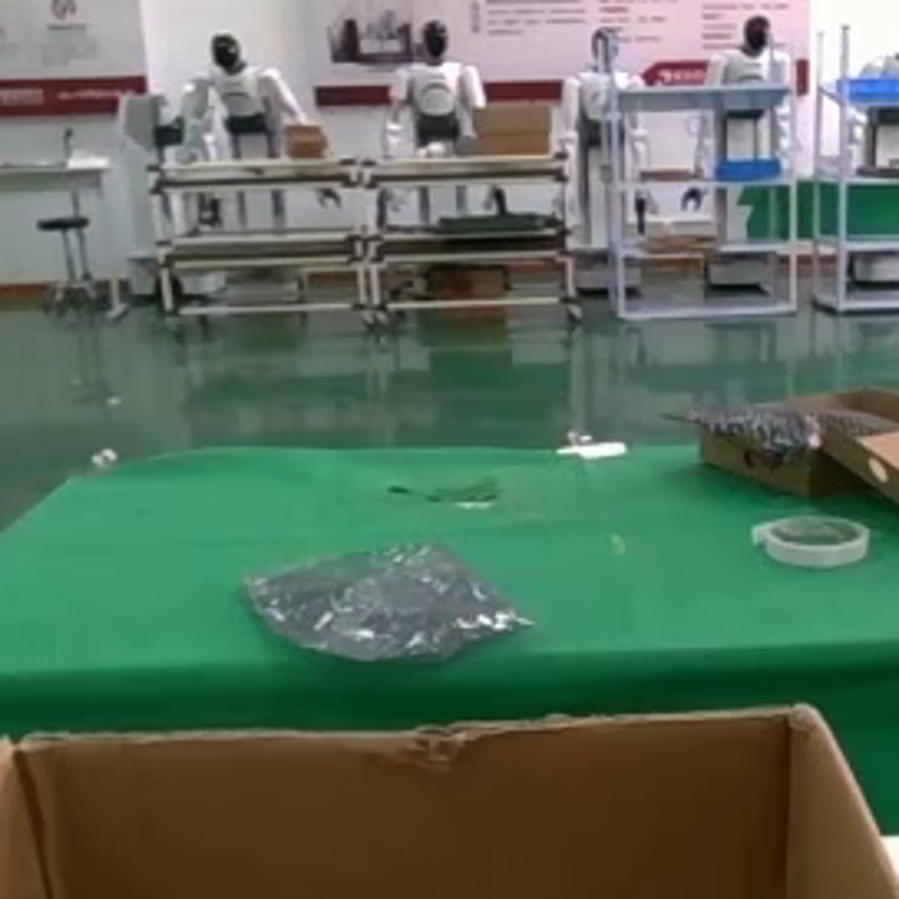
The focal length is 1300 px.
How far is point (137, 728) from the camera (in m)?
0.863
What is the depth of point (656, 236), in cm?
683.0
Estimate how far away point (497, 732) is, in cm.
38.4
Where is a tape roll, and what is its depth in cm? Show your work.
Position in the image: (814, 537)
Edge pixels: (755, 543), (870, 543)
Apparent size = 870 − 755 = 115 px
Actual size ≈ 9.3 cm
Depth = focal length × actual size ÷ apparent size = 1300 × 9.3 ÷ 115 = 105.1 cm
